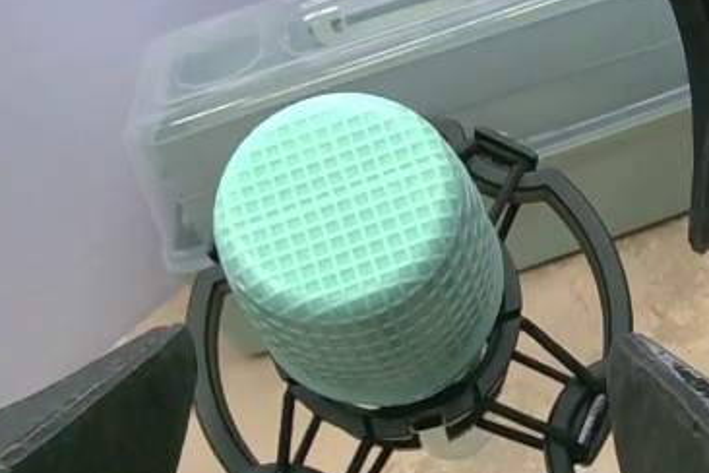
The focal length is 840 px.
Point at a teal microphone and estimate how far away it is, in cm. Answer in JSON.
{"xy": [359, 247], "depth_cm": 11.5}
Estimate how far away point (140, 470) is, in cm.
12.0
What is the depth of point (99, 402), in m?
0.105
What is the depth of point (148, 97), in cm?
58.6
